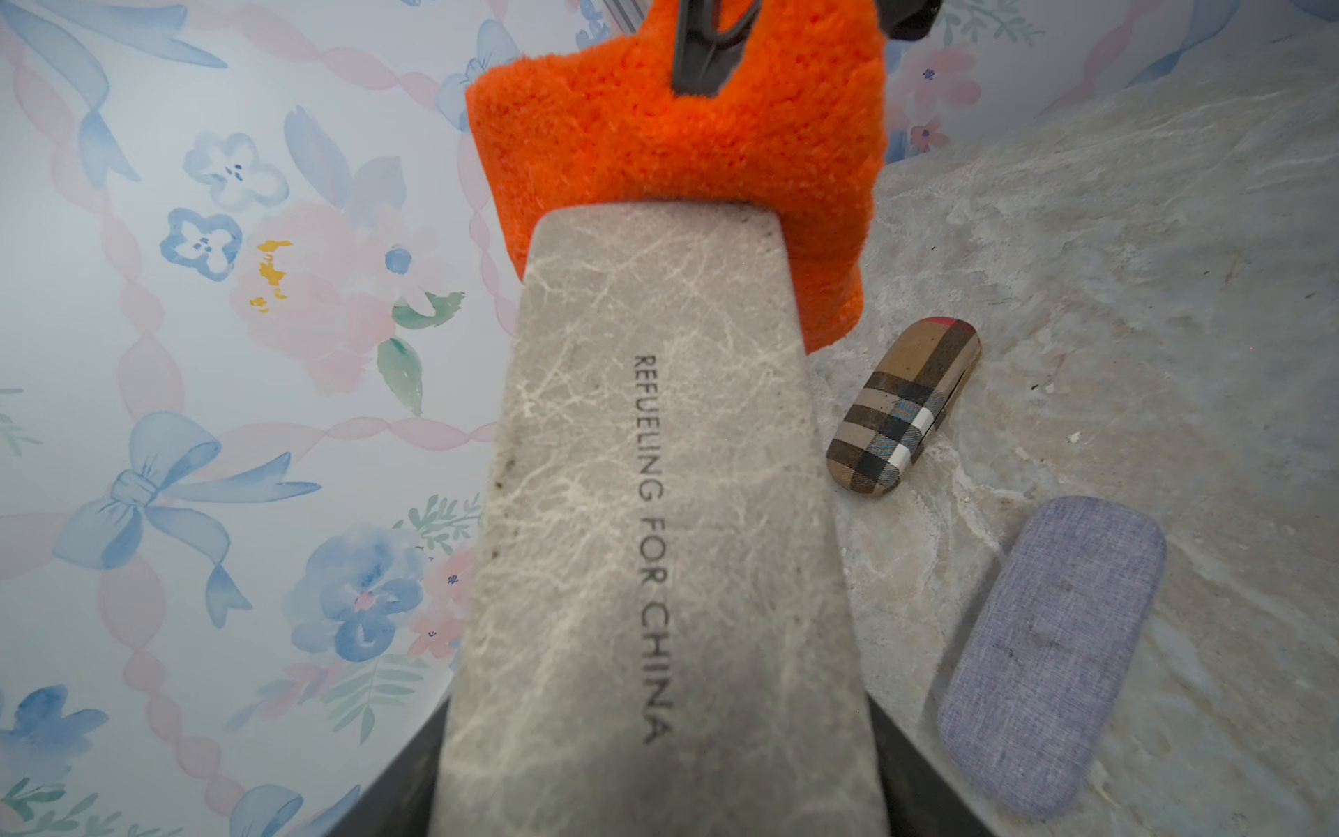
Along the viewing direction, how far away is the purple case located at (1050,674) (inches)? Approximately 9.3 inches
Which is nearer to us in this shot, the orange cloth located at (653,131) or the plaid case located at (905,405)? The orange cloth
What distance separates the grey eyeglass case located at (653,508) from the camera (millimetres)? Approximately 88 millimetres
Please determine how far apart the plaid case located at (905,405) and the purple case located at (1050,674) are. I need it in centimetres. Approximately 18.8 centimetres
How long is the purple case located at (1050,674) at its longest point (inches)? Approximately 6.3 inches
